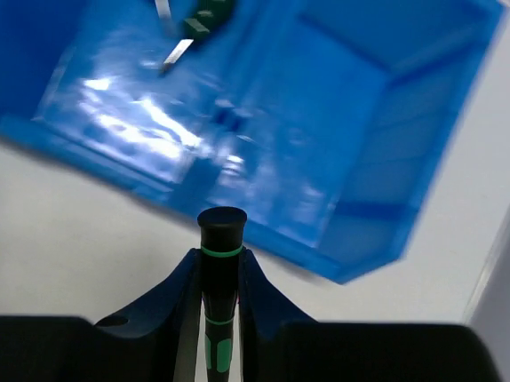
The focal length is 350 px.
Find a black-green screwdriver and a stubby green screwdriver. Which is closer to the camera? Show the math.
Black-green screwdriver: at (221, 224), depth ≈ 12.1 cm
Stubby green screwdriver: at (205, 19), depth ≈ 30.6 cm
Comparison: 12.1 < 30.6
Closer to the camera: black-green screwdriver
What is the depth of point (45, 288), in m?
0.300
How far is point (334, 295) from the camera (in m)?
0.357
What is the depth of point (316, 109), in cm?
33.7
